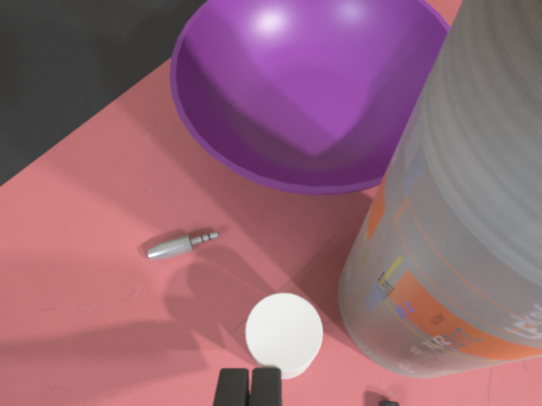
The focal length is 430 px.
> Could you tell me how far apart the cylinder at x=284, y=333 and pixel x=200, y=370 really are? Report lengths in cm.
About 5.4 cm
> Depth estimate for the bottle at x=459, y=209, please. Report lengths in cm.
About 7.2 cm
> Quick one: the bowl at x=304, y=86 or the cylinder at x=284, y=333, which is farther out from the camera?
The bowl
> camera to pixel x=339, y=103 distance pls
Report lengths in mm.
About 242 mm
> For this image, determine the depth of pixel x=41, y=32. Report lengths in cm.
About 27.7 cm
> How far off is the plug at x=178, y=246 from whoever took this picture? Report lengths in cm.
About 20.2 cm
